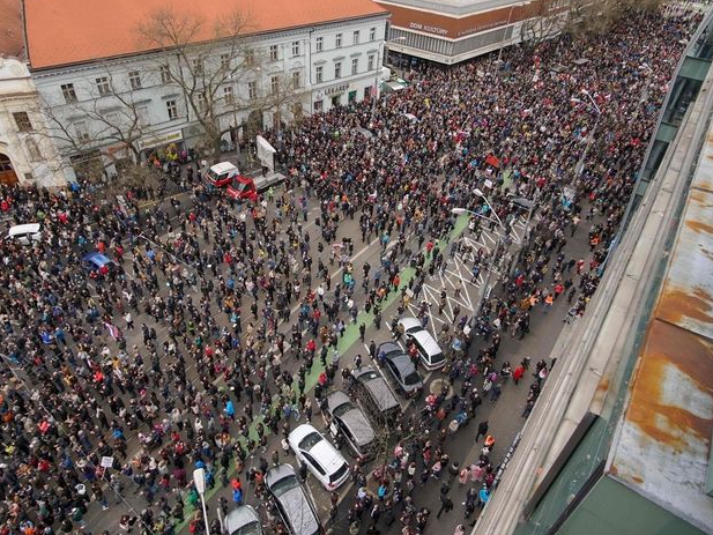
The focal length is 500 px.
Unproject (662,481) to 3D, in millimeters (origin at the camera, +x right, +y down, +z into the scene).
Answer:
(2123, 1520, 4371)

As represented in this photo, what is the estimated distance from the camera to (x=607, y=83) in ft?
143

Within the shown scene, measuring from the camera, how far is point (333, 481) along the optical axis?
15.7 meters

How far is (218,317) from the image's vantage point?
68.1 ft

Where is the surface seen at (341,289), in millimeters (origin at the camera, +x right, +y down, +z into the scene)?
(-997, 796, 21476)

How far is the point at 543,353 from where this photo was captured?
21.6 meters

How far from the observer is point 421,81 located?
142 ft

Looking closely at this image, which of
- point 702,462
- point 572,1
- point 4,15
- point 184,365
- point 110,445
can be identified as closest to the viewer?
point 702,462

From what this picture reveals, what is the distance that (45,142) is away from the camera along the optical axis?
25.2 m

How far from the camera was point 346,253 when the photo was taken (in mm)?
24502

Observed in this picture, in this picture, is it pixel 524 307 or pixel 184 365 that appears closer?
pixel 184 365

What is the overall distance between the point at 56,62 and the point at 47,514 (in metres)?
22.1

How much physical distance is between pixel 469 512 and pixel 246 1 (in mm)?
31350

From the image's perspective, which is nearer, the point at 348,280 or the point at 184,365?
the point at 184,365

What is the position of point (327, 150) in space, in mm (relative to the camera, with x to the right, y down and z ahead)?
(-2273, -7602, 31294)

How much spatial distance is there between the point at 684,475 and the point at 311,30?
35205mm

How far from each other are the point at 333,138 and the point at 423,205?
30.1 feet

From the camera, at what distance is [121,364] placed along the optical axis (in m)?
17.2

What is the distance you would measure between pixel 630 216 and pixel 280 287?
14906 millimetres

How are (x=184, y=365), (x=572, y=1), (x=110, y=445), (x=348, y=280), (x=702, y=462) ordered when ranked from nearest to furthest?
(x=702, y=462) < (x=110, y=445) < (x=184, y=365) < (x=348, y=280) < (x=572, y=1)

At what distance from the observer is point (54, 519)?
13417 mm

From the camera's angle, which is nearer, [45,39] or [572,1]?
[45,39]

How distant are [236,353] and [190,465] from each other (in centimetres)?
433
